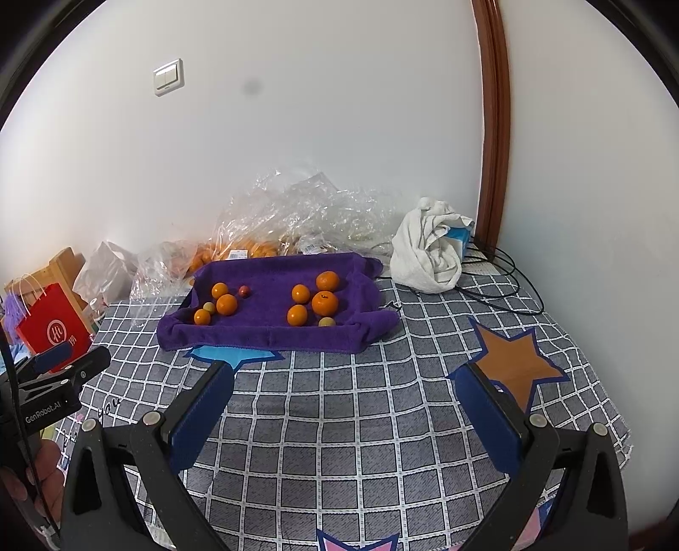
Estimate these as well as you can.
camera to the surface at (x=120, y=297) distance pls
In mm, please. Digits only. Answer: 569
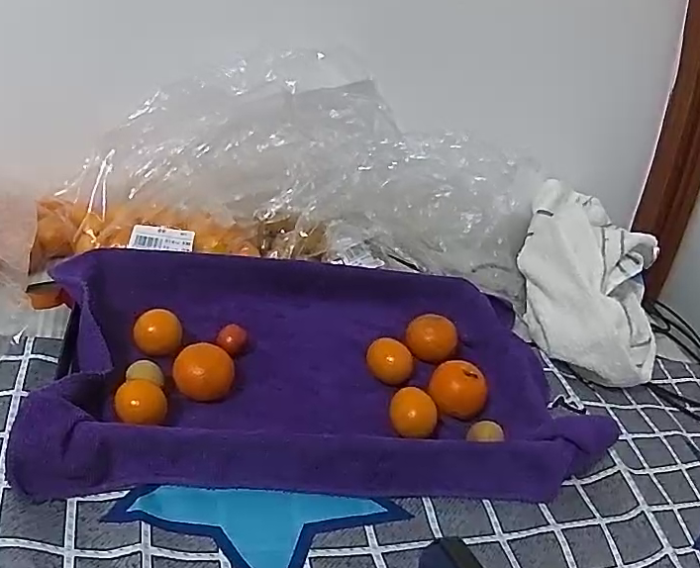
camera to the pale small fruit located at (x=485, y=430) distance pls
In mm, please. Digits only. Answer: 389
